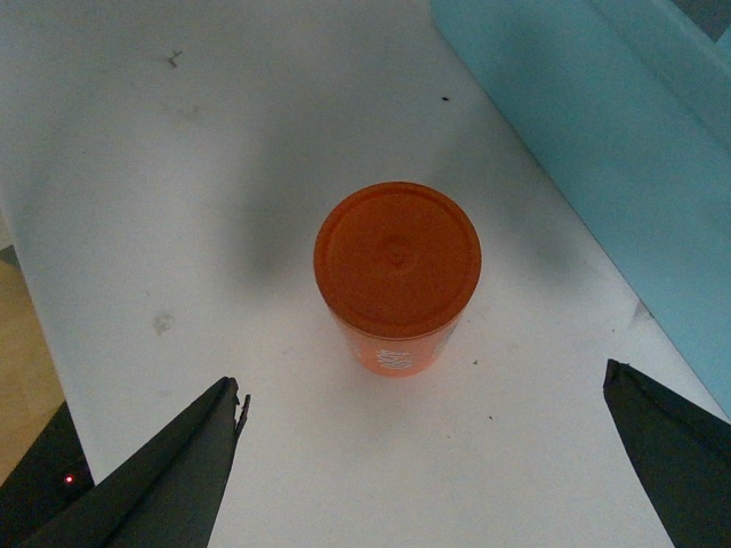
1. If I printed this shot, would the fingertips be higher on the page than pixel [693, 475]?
Yes.
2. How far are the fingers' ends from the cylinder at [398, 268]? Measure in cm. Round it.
About 3 cm.
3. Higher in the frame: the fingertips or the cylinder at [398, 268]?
The cylinder at [398, 268].
